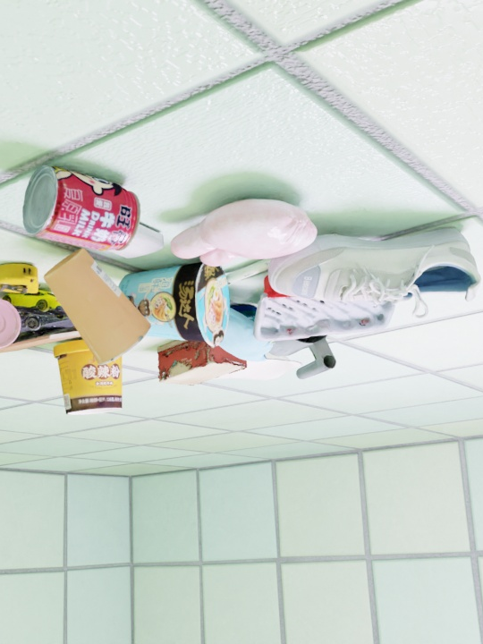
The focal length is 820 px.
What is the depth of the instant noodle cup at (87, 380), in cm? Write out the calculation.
Edge pixels: (78, 338), (78, 413)
Physical size ≈ 12.3 cm
Size in pixels = 413 - 338 = 75 px
Distance from the camera = focal length * physical size / size in pixels = 820 * 12.3 / 75 = 134.5 cm
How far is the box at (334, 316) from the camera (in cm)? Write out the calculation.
Edge pixels: (259, 300), (386, 325)
Physical size ≈ 16.7 cm
Size in pixels = sqrt((386 - 259)^2 + (325 - 300)^2) = 129 px
Distance from the camera = focal length * physical size / size in pixels = 820 * 16.7 / 129 = 106.2 cm
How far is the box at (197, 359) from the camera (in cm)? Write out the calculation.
Edge pixels: (158, 361), (247, 364)
Physical size ≈ 15.1 cm
Size in pixels = sqrt((247 - 158)^2 + (364 - 361)^2) = 89 px
Distance from the camera = focal length * physical size / size in pixels = 820 * 15.1 / 89 = 139.1 cm
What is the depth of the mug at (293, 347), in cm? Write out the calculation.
Edge pixels: (270, 353), (329, 346)
Physical size ≈ 8.4 cm
Size in pixels = sqrt((329 - 270)^2 + (353 - 346)^2) = 59 px
Distance from the camera = focal length * physical size / size in pixels = 820 * 8.4 / 59 = 116.7 cm
